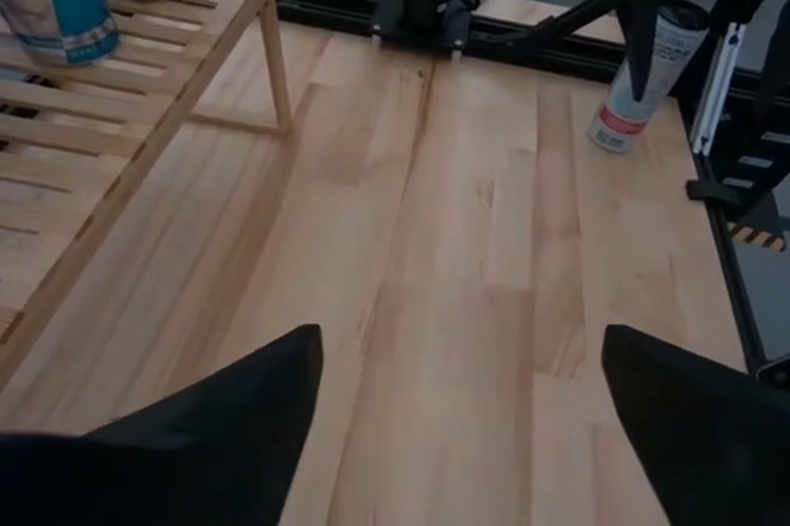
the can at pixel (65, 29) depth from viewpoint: 265mm
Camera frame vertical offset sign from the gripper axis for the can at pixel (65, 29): up
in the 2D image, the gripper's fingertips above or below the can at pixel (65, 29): below
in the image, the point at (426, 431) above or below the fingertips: below
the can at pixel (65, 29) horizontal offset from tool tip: left: 216mm
